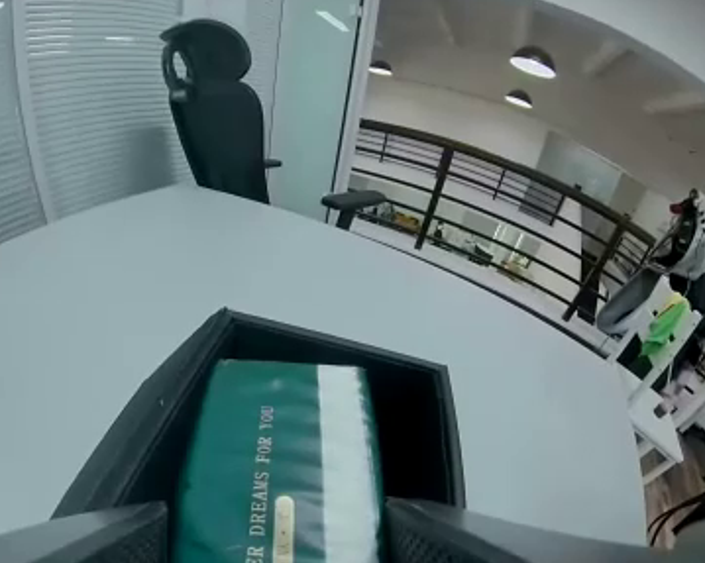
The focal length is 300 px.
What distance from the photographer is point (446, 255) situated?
8.840 feet

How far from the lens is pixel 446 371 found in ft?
0.493

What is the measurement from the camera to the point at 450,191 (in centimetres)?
312.8

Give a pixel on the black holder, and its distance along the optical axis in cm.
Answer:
(423, 422), 13.5 cm

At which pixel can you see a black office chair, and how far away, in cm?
(222, 112), 65.4 cm

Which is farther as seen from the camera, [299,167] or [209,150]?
[299,167]

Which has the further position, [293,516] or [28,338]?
[28,338]

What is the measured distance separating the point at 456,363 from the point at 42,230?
2.399 ft

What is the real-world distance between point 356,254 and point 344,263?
0.048 meters

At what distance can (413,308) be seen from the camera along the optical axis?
0.391m

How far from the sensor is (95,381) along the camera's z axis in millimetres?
177

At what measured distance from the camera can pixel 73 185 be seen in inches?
25.05

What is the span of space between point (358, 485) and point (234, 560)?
0.044m

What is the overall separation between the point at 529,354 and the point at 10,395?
0.578 m

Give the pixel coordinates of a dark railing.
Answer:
(497, 191)

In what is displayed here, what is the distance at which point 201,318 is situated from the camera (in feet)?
0.908

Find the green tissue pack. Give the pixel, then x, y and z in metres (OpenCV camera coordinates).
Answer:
(273, 452), at (-0.024, 0.054, 0.082)

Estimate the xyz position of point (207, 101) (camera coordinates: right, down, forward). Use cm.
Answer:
(-32.2, -46.5, 65.5)

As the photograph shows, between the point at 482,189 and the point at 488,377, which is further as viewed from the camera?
the point at 482,189

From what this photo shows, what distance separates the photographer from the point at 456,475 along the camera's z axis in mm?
100

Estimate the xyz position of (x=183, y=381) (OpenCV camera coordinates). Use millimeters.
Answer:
(-69, 39, 104)
